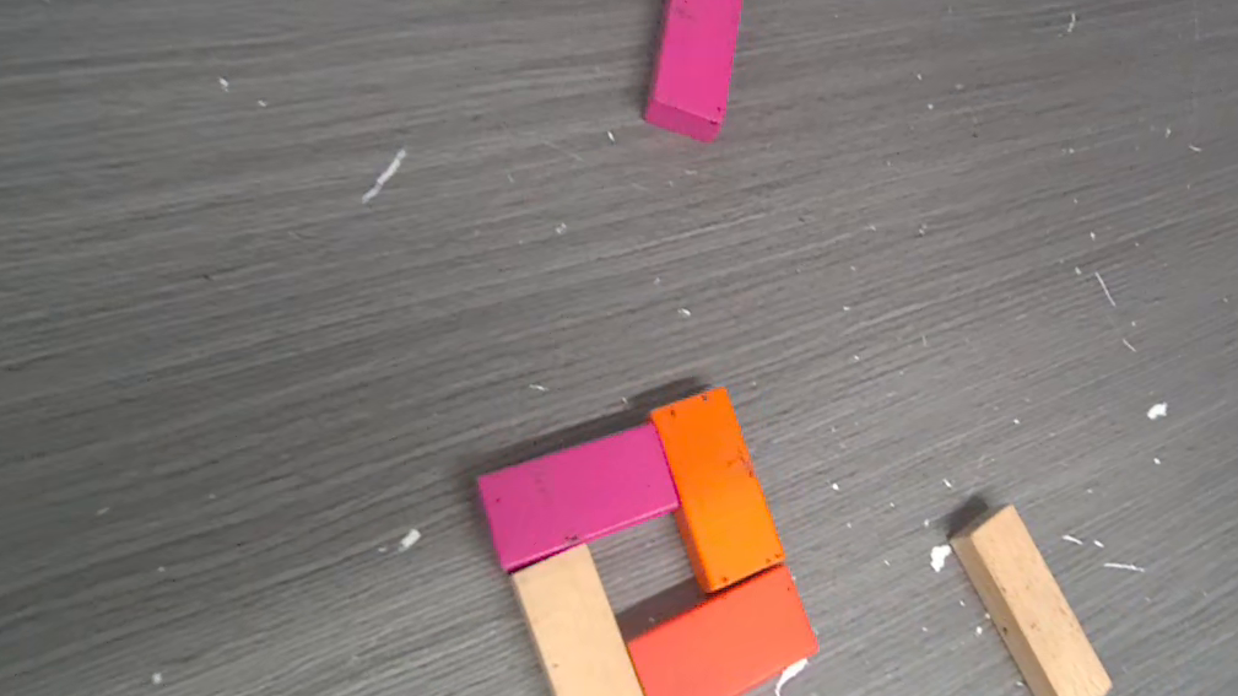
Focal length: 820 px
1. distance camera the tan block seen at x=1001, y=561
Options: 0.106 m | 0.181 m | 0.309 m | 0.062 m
0.309 m
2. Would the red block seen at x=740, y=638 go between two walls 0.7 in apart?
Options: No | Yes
No
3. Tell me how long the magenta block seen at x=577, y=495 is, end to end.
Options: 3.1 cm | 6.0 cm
6.0 cm
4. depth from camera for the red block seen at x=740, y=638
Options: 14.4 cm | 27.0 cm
27.0 cm
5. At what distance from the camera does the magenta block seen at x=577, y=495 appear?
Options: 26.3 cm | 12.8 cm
26.3 cm
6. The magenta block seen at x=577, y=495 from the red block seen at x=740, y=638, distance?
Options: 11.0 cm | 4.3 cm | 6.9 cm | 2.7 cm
6.9 cm
